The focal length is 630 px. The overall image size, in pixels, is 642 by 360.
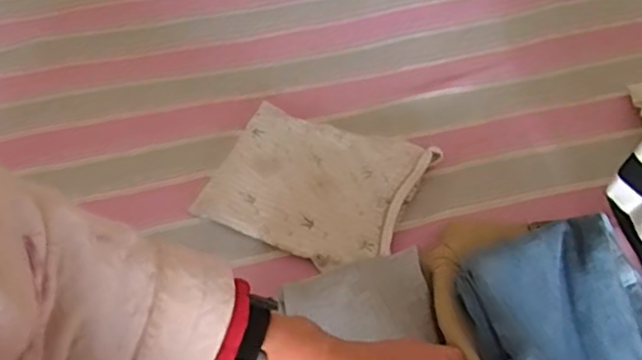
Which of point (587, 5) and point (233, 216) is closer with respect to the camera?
point (233, 216)

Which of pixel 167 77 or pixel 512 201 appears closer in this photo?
pixel 512 201

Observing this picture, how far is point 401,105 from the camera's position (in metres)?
0.810

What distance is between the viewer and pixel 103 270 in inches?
13.77

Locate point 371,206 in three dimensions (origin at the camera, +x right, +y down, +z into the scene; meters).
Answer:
(0.053, 0.028, 0.660)

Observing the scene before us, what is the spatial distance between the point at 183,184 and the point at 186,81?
7.94 inches

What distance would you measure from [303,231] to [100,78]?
0.403 metres

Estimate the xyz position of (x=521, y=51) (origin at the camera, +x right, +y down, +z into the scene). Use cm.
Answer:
(27.5, -17.6, 86.7)

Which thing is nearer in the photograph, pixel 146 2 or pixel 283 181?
pixel 283 181

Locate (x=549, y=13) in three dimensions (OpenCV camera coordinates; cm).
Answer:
(33.1, -24.1, 91.8)

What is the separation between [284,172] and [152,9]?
1.383 feet

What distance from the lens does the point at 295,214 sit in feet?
2.196

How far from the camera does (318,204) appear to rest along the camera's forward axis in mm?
677

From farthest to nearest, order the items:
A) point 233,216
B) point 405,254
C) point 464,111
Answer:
point 464,111, point 233,216, point 405,254

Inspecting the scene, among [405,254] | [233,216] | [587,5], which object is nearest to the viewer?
[405,254]

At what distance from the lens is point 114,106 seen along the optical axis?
0.834 m

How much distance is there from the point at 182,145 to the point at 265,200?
151 millimetres

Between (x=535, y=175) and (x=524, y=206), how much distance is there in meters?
0.047

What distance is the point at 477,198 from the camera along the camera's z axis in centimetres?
70.0

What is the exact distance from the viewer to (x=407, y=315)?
0.527m

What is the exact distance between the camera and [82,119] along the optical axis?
2.679ft

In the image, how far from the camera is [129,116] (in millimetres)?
818

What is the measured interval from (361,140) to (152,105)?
289 mm
